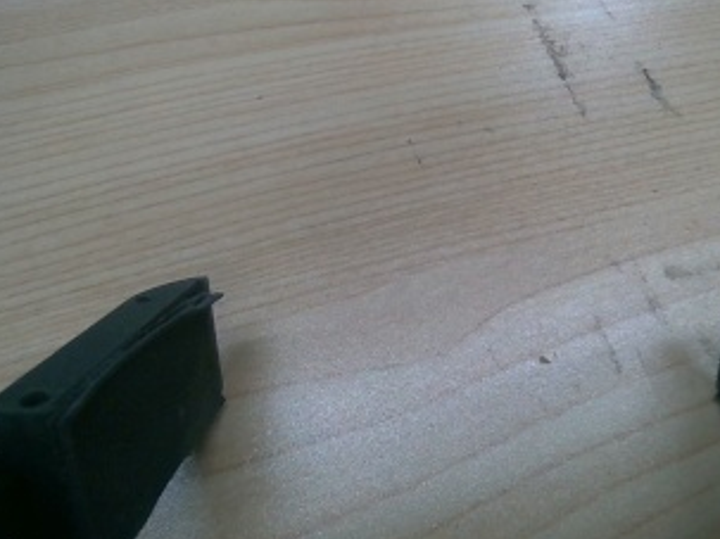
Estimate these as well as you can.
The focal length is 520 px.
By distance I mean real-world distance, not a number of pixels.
The straight-line distance between the point at x=262, y=430 and the point at x=540, y=345 is 5.5 cm.
The straight-line distance between the point at x=635, y=112 and the point at x=645, y=257 is 4.1 cm.
The straight-line distance between the point at x=155, y=15 and the point at x=718, y=84 is 15.2 cm.
